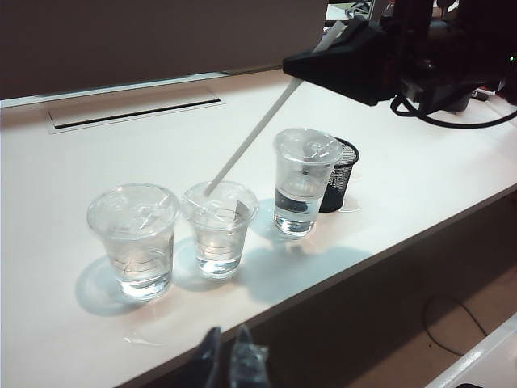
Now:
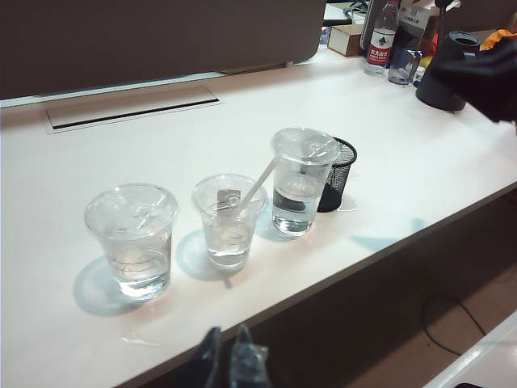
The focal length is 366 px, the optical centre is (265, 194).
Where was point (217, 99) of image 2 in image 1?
[219, 100]
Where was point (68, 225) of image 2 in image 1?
[70, 225]
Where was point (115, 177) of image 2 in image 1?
[117, 177]
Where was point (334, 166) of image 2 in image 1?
[336, 166]
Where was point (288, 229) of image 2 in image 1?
[290, 229]
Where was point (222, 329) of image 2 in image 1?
[223, 329]
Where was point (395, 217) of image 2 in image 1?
[396, 218]
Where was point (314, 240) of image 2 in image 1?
[316, 240]
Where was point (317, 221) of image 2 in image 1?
[318, 221]
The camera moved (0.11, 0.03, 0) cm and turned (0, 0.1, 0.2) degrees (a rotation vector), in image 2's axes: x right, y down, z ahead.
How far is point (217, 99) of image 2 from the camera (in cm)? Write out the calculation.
Match in image 1: (219, 100)
Lens distortion: small
Corrected for the turn = (219, 100) rotated by (0, -0.1, -0.2) degrees = (218, 100)
Disparity in x = 218 − 217 = 1 px, too small to triangulate
Depth ≈ 93.5 cm
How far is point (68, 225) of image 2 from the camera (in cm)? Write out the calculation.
Match in image 1: (70, 225)
Lens distortion: small
Corrected for the turn = (70, 225) rotated by (0, -0.1, -0.2) degrees = (69, 226)
Disparity in x = 69 − 68 = 1 px, too small to triangulate
Depth ≈ 54.6 cm
